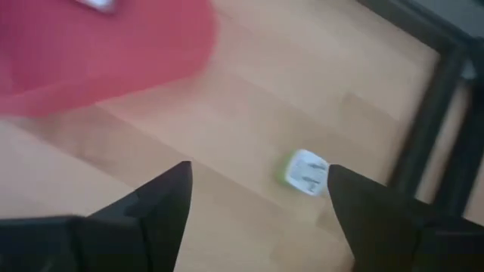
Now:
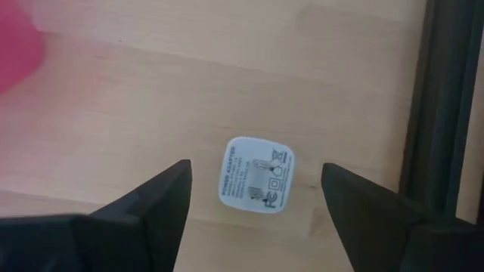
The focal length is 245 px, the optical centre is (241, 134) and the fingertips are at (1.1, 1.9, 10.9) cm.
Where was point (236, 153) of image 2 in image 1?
[299, 157]
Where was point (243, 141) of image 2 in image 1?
[304, 151]
